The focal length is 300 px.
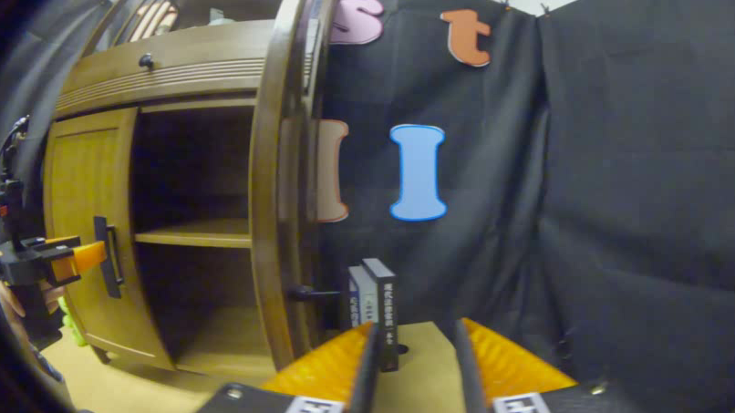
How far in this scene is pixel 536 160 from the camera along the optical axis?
2.915 ft

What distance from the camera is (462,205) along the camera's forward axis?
88.6 centimetres

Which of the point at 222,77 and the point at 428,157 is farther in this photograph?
the point at 428,157

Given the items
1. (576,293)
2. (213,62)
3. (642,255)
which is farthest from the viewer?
(576,293)

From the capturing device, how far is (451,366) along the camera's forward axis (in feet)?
1.974

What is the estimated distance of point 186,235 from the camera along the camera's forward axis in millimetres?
376

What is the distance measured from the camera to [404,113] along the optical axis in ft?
2.803

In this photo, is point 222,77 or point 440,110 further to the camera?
point 440,110

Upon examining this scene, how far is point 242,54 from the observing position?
0.351m

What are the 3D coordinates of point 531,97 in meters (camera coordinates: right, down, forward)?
(0.580, -0.458, 0.872)

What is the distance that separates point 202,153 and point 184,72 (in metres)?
0.421

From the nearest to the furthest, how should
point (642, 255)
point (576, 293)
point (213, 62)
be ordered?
point (213, 62), point (642, 255), point (576, 293)

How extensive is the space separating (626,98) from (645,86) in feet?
0.273

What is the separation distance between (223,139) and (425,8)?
877 millimetres

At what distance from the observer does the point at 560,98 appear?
818 mm

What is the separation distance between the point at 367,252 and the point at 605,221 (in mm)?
718

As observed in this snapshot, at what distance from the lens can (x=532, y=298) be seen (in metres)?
0.884

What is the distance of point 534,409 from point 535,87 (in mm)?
1160

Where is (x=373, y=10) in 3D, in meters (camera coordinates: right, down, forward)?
(-0.014, -0.775, 0.812)

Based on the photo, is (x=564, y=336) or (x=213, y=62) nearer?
(x=213, y=62)

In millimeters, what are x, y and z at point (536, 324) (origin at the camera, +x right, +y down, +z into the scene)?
(589, 491, 845)

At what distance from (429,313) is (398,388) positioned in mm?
400

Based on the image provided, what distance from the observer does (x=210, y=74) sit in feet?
1.119
